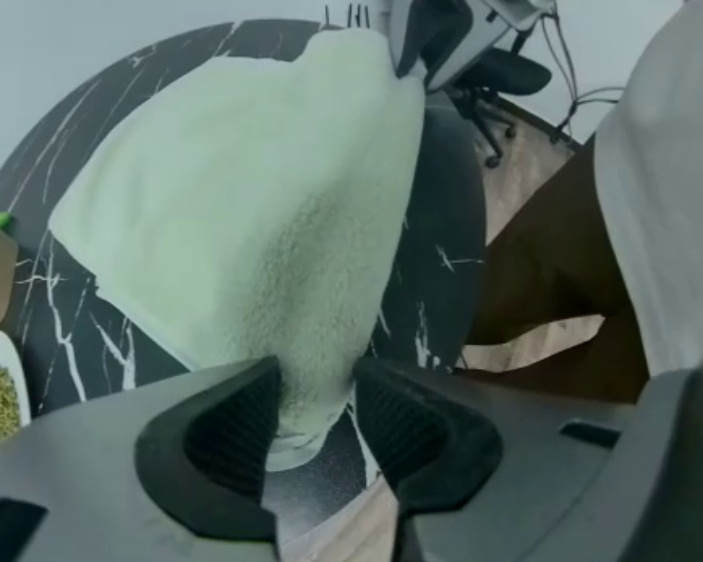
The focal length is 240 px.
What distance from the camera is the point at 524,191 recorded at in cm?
111.7

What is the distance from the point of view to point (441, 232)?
0.16 meters

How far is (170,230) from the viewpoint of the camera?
0.435 feet

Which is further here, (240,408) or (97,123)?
(97,123)

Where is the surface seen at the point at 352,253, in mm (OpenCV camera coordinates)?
(1, -14, 122)

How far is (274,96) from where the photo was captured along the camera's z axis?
164 millimetres

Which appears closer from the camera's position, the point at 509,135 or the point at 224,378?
the point at 224,378

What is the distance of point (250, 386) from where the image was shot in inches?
3.00

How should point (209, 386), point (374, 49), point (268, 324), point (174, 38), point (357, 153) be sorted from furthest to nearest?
point (174, 38)
point (374, 49)
point (357, 153)
point (268, 324)
point (209, 386)

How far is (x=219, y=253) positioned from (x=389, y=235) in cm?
9.3

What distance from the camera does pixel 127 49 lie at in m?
0.27

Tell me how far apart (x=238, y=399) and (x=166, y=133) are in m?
0.24

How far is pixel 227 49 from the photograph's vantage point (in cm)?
24.2

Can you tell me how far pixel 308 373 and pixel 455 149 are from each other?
20.3cm

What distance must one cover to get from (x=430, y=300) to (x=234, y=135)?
0.585ft

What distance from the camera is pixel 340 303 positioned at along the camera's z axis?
4.57 inches

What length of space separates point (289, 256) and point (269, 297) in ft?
0.07

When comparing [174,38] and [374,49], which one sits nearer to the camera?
[374,49]

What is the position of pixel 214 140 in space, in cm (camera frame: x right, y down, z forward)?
(-11.1, -11.6, 16.0)

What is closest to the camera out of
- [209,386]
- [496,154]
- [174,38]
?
[209,386]

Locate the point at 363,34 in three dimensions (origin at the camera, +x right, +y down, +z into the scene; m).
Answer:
(0.023, -0.244, 0.174)

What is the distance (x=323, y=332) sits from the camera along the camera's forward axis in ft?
0.37

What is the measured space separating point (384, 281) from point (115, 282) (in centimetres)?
17.6
